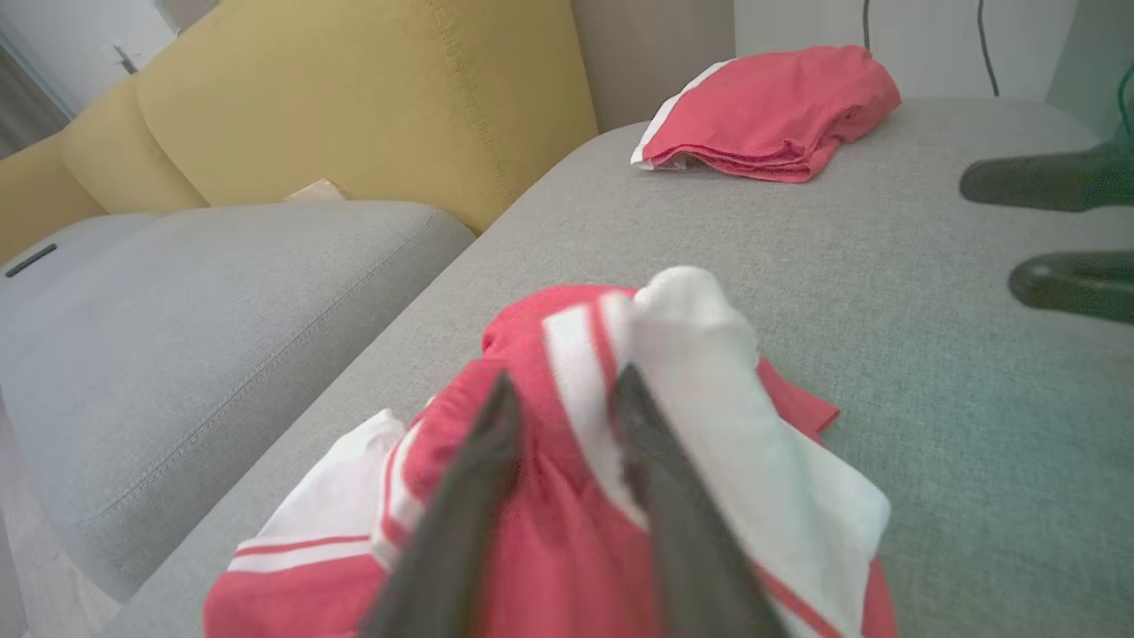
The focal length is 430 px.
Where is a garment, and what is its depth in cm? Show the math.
Pixel: (762, 118)
Edges: (642, 137), (900, 101)
Apparent size = sqrt((900 - 642)**2 + (137 - 101)**2) = 260 px
Real size ~ 20.9 cm
Distance = focal length * real size / apparent size = 430 * 20.9 / 260 = 34.6 cm
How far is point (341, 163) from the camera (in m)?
0.734
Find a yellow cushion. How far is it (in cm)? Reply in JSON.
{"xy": [407, 98], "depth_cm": 56.6}
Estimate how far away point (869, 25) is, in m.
0.675
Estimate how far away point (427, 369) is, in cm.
27.4
